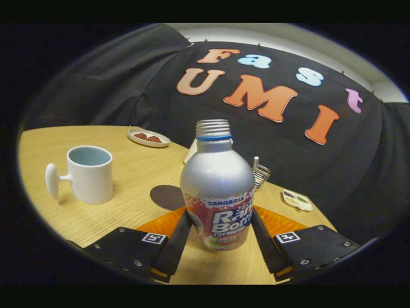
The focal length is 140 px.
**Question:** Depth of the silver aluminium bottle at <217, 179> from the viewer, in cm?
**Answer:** 9.4 cm or so.

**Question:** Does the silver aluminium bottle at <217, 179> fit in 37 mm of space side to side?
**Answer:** no

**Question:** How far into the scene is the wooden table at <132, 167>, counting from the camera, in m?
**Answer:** Around 0.325 m.

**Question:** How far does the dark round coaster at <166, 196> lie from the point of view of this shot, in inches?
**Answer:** I'd estimate 10.9 in.

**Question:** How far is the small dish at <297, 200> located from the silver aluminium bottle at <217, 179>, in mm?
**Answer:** Close to 623 mm.

